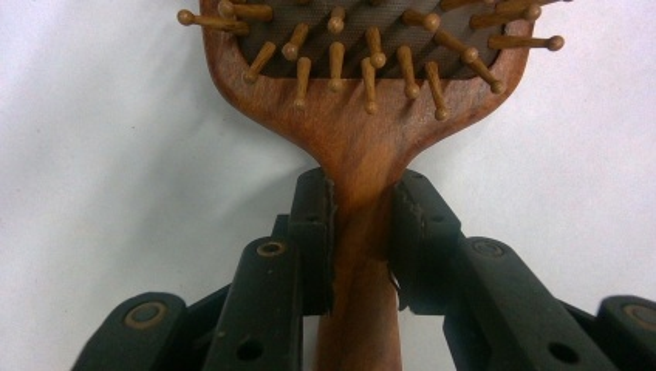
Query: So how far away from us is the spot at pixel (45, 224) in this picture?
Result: It's 4.2 in away.
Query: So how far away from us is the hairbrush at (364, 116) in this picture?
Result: It's 3.1 in away.
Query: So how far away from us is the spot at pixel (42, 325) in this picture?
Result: It's 4.4 in away.
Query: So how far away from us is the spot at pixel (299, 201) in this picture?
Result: It's 3.0 in away.
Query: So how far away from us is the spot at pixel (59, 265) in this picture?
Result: It's 4.3 in away.
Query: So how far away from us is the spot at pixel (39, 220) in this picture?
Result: It's 4.2 in away.
